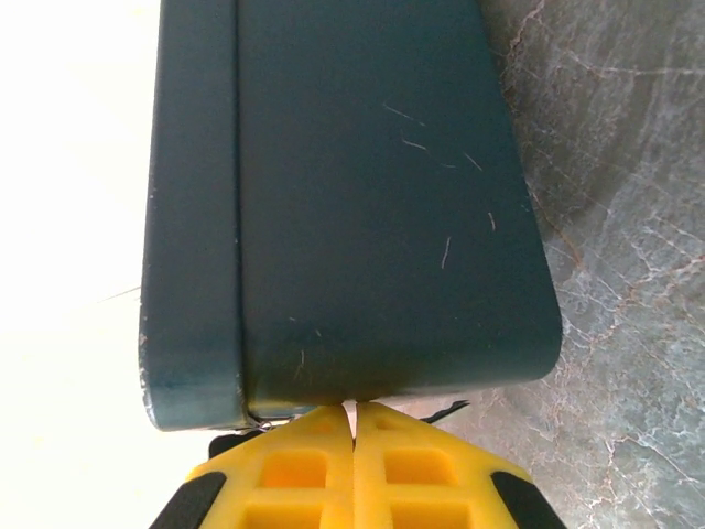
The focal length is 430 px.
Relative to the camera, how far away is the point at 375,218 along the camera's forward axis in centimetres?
8.4

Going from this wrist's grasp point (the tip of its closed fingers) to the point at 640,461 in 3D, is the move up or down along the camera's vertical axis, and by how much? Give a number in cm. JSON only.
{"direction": "down", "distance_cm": 2.4}

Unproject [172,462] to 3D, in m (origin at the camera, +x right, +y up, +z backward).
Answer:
(-0.298, -0.325, -0.689)

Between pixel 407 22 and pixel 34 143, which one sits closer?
pixel 407 22

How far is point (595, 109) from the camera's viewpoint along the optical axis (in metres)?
0.101

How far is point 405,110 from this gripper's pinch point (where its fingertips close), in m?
0.069

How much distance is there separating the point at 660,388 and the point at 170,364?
4.67 inches

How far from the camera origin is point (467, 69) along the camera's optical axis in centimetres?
10.0

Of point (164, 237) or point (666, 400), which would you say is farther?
point (666, 400)

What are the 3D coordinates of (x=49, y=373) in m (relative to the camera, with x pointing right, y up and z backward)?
(-0.526, -0.192, -0.729)

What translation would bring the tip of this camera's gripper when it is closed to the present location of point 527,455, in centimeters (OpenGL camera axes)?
(7.4, -5.0, -9.3)

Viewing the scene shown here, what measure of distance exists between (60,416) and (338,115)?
830 mm

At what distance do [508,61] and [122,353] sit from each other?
81.6 cm

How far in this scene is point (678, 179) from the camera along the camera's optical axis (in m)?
0.089

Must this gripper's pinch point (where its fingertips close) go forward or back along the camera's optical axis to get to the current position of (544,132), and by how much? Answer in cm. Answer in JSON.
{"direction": "forward", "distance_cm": 2.4}

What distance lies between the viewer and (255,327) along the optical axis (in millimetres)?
73

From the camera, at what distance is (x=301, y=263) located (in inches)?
3.09

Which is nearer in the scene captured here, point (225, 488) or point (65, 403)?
point (225, 488)

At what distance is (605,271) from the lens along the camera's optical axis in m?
0.115

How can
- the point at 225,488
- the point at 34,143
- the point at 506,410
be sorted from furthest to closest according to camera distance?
the point at 34,143
the point at 506,410
the point at 225,488

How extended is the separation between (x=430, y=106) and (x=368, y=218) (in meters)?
0.032

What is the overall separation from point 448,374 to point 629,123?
0.225 feet

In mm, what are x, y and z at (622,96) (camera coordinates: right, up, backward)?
(59, 36, -94)

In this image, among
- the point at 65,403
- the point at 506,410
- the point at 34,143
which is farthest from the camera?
the point at 65,403

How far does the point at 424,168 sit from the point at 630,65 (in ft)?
0.161

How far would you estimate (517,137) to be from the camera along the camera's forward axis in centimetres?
12.7

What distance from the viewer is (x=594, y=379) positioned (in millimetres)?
133
